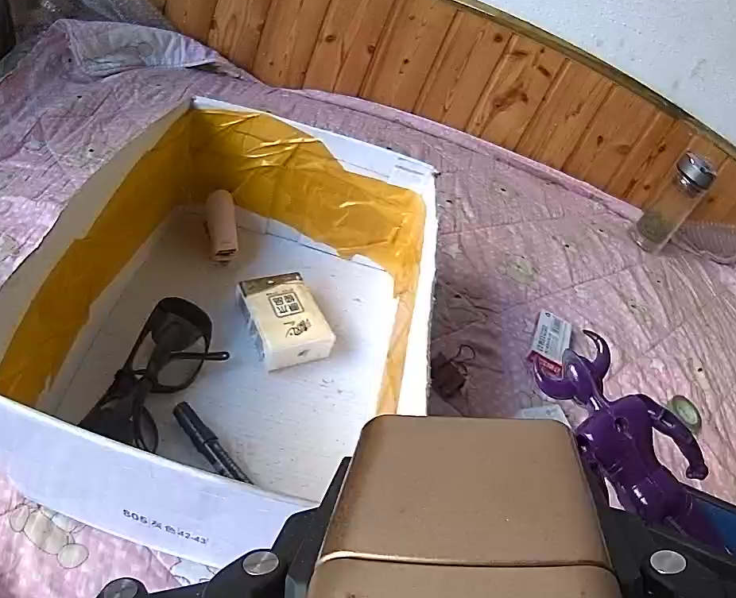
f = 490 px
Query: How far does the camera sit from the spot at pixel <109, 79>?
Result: Depth: 58.9cm.
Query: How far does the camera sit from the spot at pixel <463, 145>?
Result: Depth: 76.6cm.
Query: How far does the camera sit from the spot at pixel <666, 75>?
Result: Depth: 63.7cm.
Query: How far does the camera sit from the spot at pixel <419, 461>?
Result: Depth: 8.7cm.
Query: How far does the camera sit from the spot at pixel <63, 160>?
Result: Depth: 46.7cm.
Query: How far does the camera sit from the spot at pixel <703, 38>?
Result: Depth: 57.5cm.
